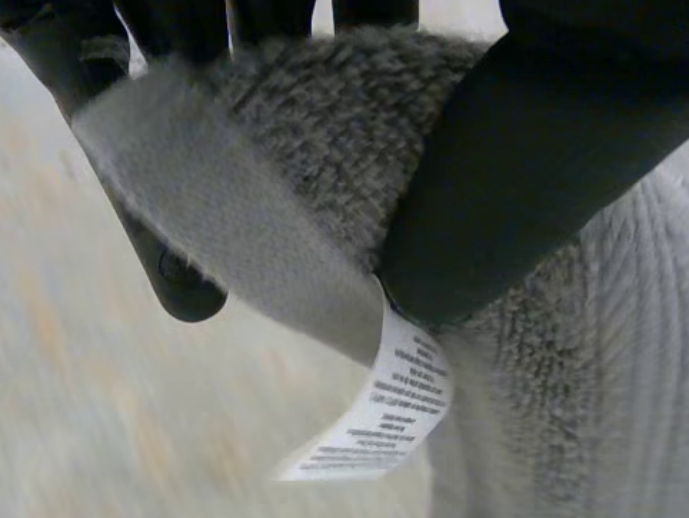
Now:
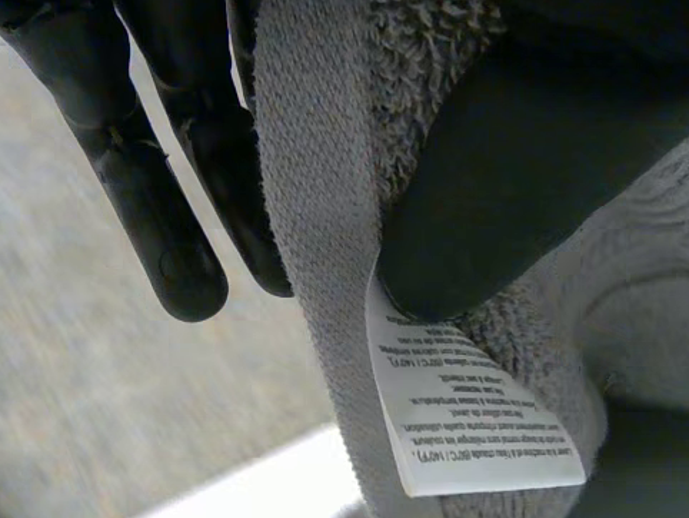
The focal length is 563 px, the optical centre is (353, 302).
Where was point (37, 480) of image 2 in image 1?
out of view
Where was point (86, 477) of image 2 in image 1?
out of view
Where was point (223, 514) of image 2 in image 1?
out of view
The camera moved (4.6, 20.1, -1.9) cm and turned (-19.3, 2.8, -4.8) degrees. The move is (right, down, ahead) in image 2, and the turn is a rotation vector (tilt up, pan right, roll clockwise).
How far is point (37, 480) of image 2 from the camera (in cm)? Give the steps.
Match in image 1: out of view, so can't triangulate
Estimated depth ~ 54.5 cm
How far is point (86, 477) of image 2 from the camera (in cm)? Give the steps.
Match in image 1: out of view, so can't triangulate
Estimated depth ~ 55.3 cm
